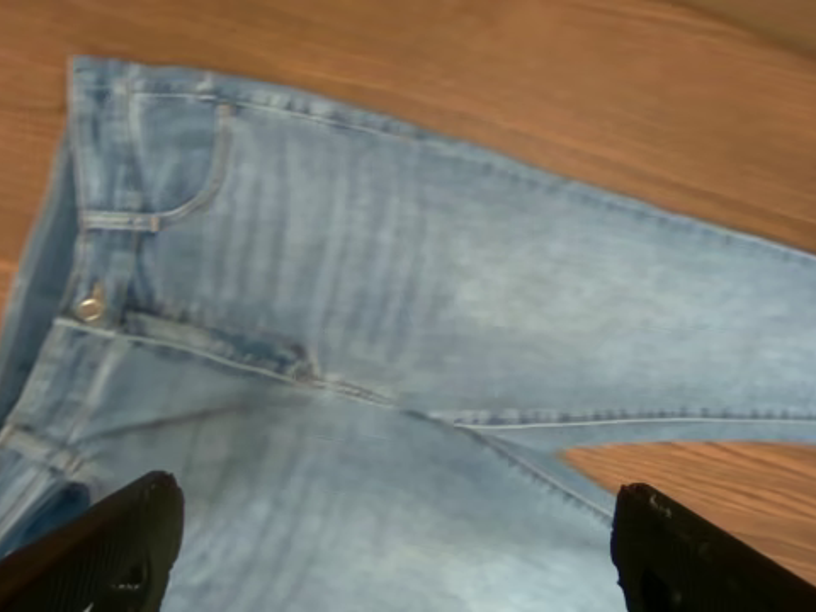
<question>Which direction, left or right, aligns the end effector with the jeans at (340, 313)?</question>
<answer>left</answer>
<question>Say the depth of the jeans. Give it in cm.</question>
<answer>roughly 42.4 cm</answer>
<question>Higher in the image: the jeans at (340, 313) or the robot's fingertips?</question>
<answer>the jeans at (340, 313)</answer>
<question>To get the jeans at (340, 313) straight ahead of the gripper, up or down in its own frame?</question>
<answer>down</answer>
